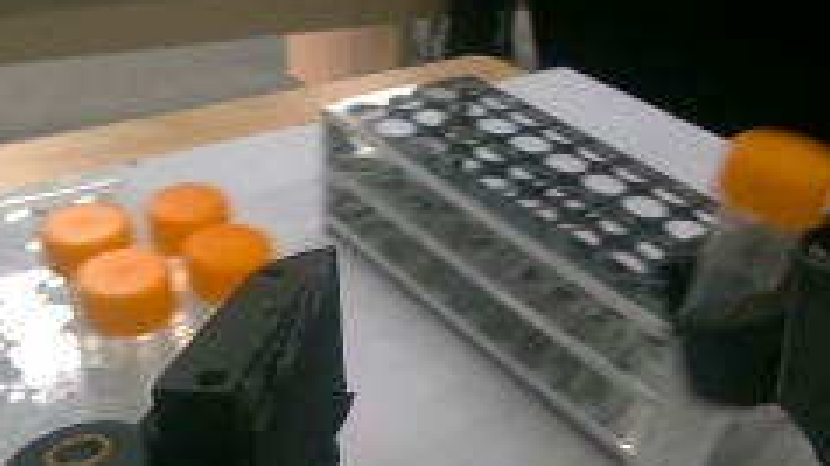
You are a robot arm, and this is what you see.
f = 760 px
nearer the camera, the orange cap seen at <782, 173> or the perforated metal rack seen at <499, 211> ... The orange cap
